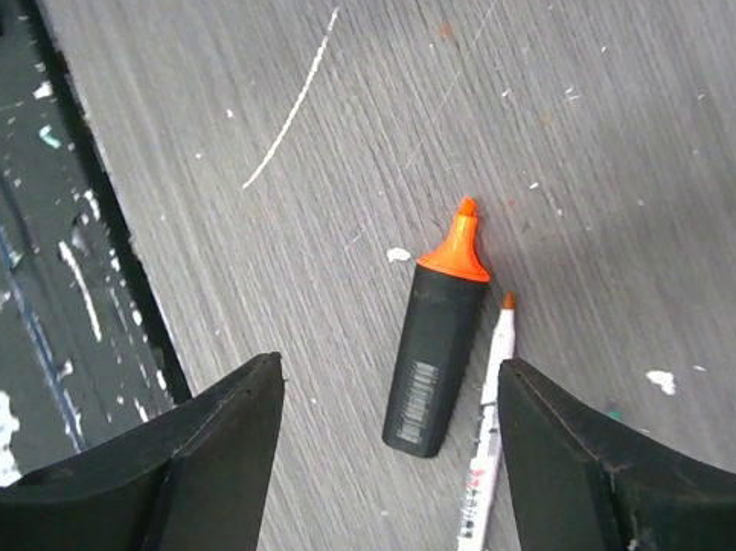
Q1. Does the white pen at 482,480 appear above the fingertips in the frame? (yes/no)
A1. No

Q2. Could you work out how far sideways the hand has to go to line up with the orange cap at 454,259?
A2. 23 millimetres to the right

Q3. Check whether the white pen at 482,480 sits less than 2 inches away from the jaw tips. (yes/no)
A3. No

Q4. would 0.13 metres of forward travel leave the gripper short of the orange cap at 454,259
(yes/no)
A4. No

